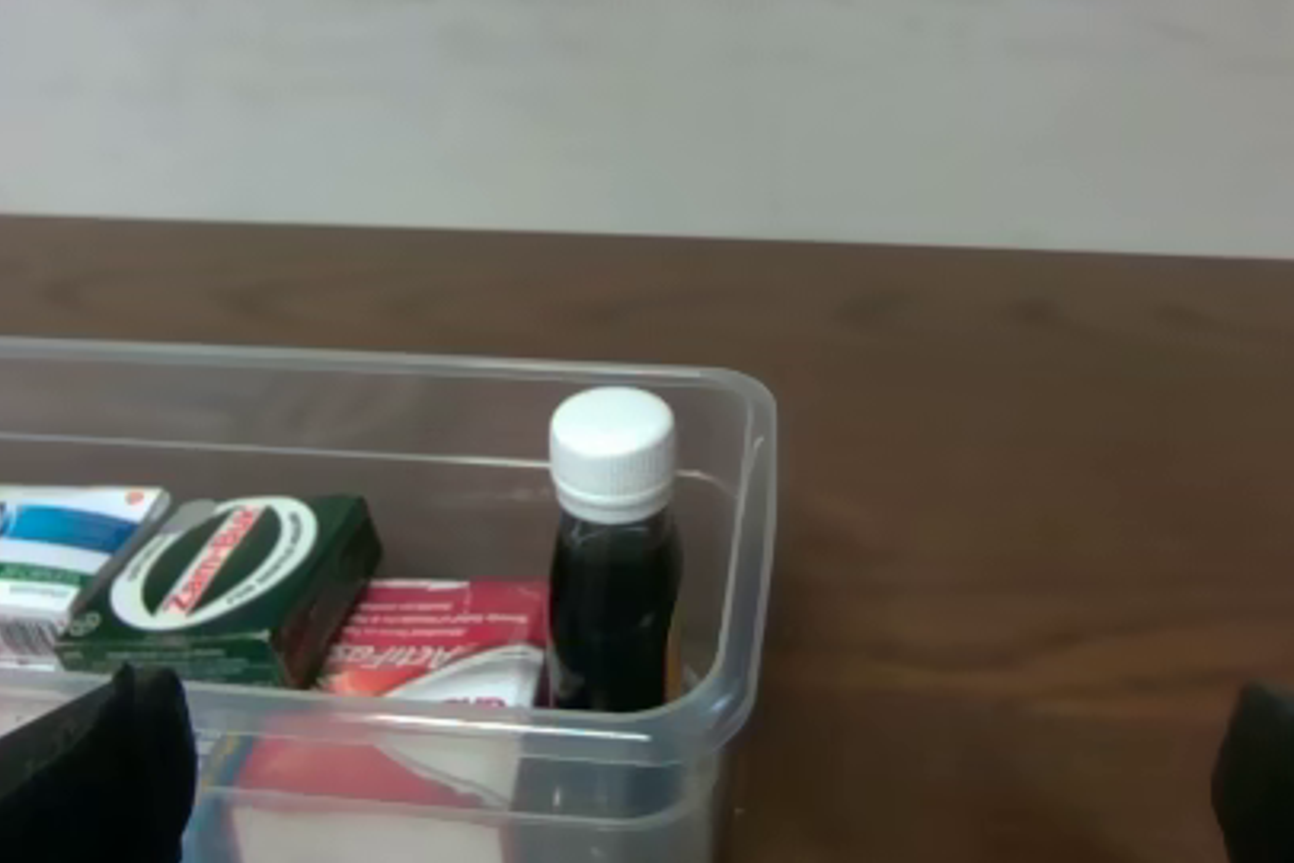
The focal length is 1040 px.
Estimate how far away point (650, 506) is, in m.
0.243
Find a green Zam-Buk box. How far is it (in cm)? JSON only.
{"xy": [225, 602], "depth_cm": 27.1}
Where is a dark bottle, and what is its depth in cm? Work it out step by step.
Pixel: (618, 570)
Endpoints: (557, 549), (678, 549)
Apparent size = 678 − 557 = 121 px
Real size ≈ 2.9 cm
Depth = focal length × real size / apparent size = 1040 × 2.9 / 121 = 24.9 cm
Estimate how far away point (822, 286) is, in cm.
56.7
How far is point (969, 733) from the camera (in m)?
0.307
